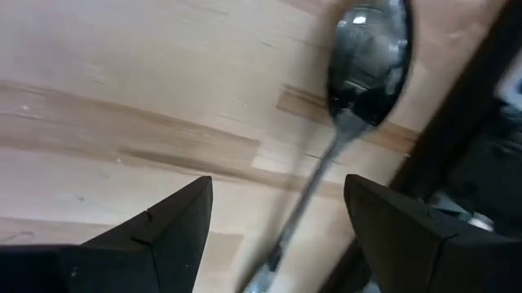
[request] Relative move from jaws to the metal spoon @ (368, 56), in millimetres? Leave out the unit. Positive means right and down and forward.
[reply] (36, -51, 24)
